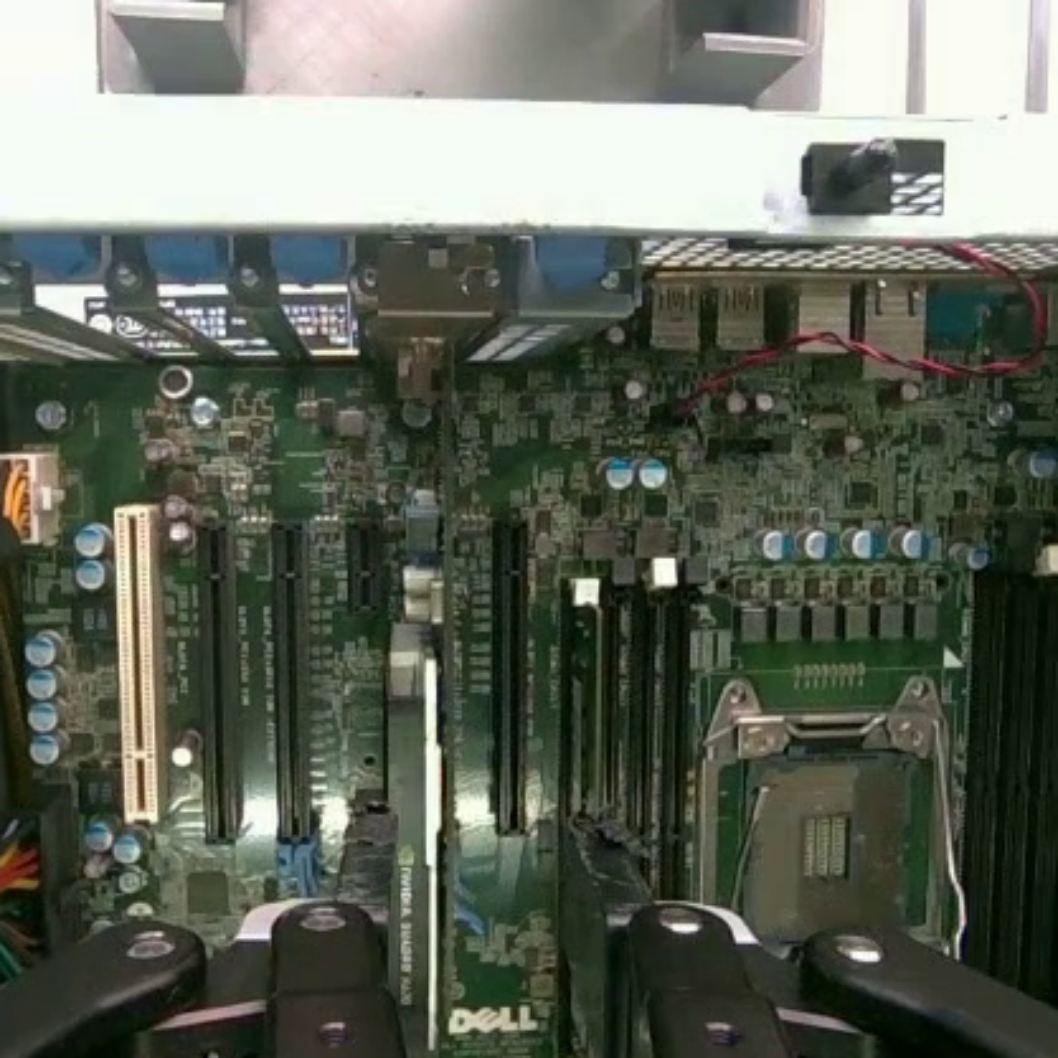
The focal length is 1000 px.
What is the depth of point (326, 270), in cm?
16.1
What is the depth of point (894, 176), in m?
0.133
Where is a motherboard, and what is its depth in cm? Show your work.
Pixel: (594, 594)
Edge pixels: (41, 775), (970, 641)
Apparent size = √((970 − 41)² + (775 − 641)²) = 939 px
Actual size ≈ 27.3 cm
Distance = focal length × actual size ÷ apparent size = 1000 × 27.3 ÷ 939 = 29.1 cm
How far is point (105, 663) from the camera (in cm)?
27.9
